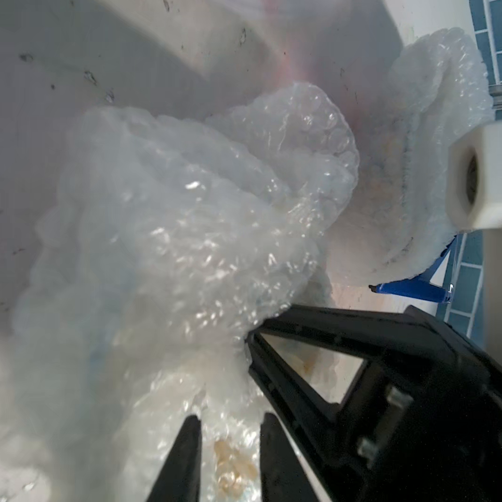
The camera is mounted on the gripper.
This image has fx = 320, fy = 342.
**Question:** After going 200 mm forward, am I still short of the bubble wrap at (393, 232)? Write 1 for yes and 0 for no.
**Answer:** 0

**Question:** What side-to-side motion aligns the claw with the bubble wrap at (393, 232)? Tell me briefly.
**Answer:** Something like 111 mm to the right.

